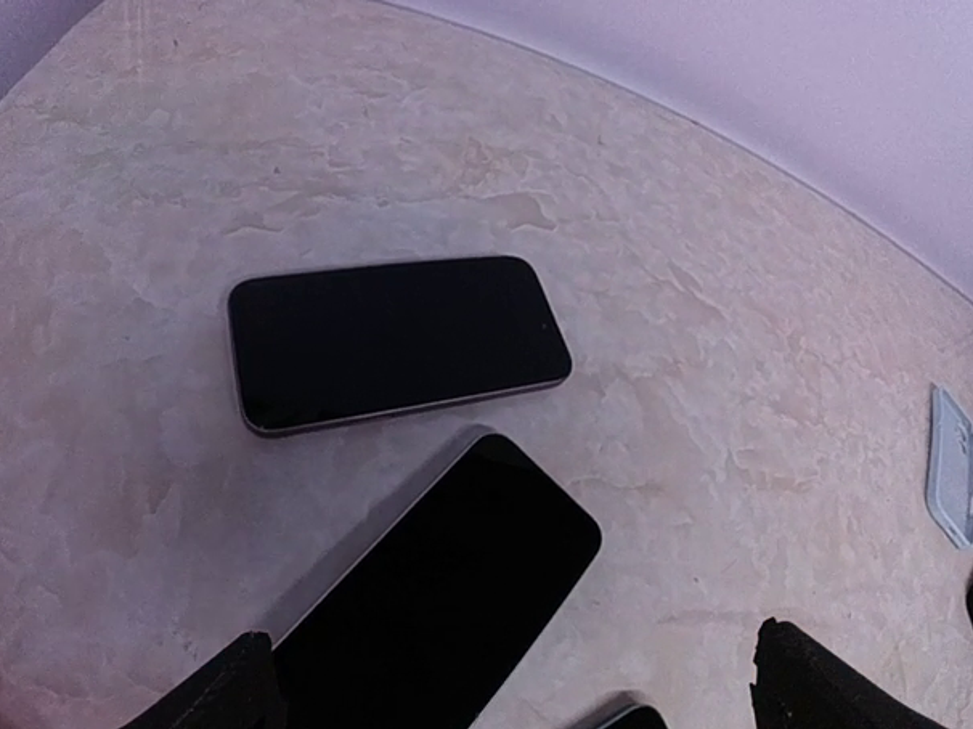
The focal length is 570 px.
how far from the phone seen at 341,346 are the gripper tips right now Answer: 16.2 cm
